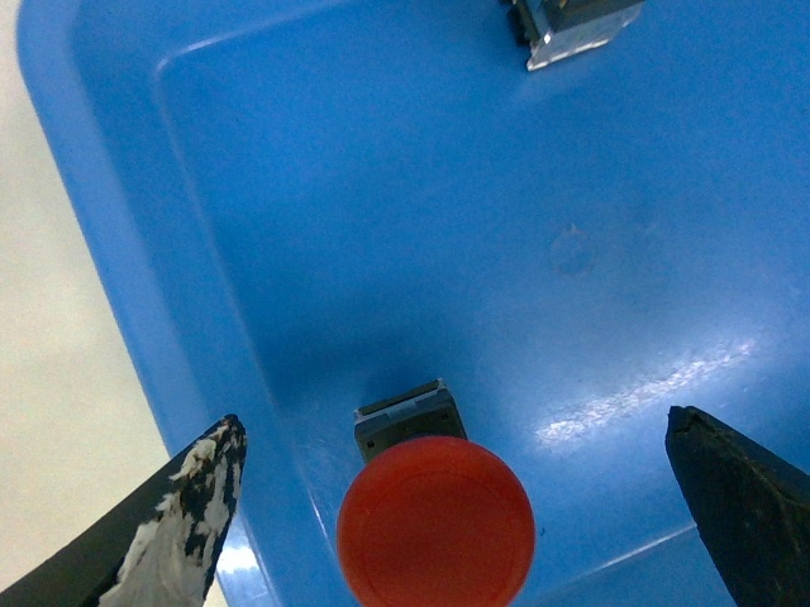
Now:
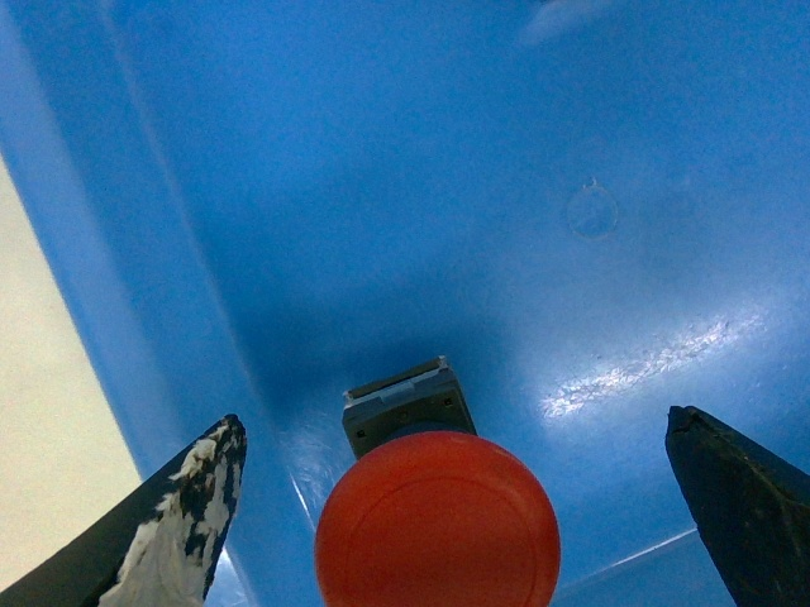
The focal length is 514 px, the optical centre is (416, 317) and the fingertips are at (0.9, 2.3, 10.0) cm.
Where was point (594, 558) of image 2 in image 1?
[579, 562]
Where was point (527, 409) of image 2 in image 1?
[515, 427]
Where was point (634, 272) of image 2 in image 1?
[610, 305]
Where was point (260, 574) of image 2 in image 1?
[280, 571]
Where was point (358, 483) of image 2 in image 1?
[371, 478]
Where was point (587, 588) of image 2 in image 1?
[573, 590]
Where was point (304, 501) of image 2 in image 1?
[317, 509]
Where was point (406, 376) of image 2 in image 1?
[409, 395]
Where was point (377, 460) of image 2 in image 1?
[386, 460]
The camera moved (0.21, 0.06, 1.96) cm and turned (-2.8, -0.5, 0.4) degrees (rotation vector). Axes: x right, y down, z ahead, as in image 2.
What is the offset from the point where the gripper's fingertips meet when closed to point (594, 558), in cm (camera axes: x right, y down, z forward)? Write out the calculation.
Same point in image 1: (579, 562)
Lens distortion: small
Corrected for the turn = (579, 562) rotated by (2.8, 0.5, -0.4) degrees = (582, 531)
Disparity in y = 531 - 558 = -27 px
Pixels from centre = 531 - 317 = 214 px
Depth = (focal length * move down - pixels from centre * move ahead) / disparity = (514 * 0.06 - 214 * 1.96) / (-27) = (30.84 - 419.44) / (-27) = -388.6 / (-27) = 14.4 cm
Right of the camera = (x - centre x) * depth / focal length = (594 - 416) * 14.4 / 514 = 5.0 cm
Down from the camera = (y - centre y) * depth / focal length = (558 - 317) * 14.4 / 514 = 6.8 cm
From the fingertips = (right, down, depth) - fingertips = (5.0, 6.8, 14.4) - (0.9, 2.3, 10.0) = (4.1, 4.5, 4.4) cm
Would the fingertips close on that exact spot? no
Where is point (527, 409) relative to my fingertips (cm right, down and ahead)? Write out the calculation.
Same point in image 1: (515, 427)
Lens distortion: small, but the point shifts too little to triangulate reliably
Estimated depth ≈ 15.4 cm
Right of the camera = (x - centre x) * depth / focal length = (527 - 416) * 15.4 / 514 = 3.3 cm
Down from the camera = (y - centre y) * depth / focal length = (409 - 317) * 15.4 / 514 = 2.8 cm
From the fingertips = (right, down, depth) - fingertips = (3.3, 2.8, 15.4) - (0.9, 2.3, 10.0) = (2.4, 0.5, 5.4) cm
Would the fingertips close on that exact spot? no
